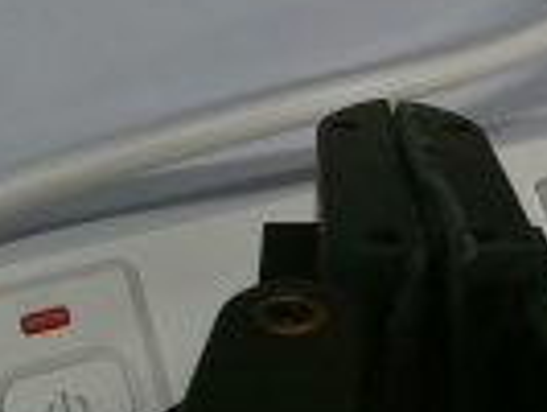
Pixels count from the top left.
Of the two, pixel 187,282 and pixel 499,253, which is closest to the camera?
Pixel 499,253.
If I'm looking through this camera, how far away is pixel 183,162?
About 17.3 cm.
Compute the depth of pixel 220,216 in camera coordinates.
About 14.5 cm.
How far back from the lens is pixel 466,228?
About 8.3 cm.
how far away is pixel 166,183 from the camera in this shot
About 17.1 cm.
